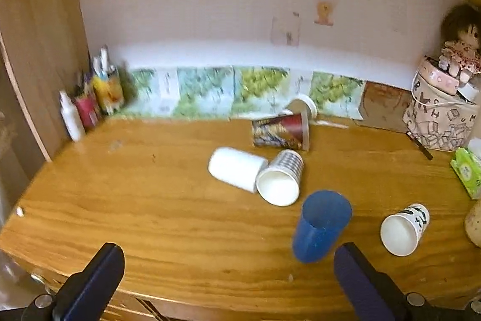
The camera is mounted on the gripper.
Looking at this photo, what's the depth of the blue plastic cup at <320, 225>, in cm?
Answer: 28.3
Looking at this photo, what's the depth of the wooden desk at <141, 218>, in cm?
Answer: 40.5
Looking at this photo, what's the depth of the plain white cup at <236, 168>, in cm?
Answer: 42.6
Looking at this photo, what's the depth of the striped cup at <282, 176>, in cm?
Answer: 39.9
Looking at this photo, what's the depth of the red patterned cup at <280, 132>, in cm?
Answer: 49.3
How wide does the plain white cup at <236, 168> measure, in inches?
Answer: 2.5
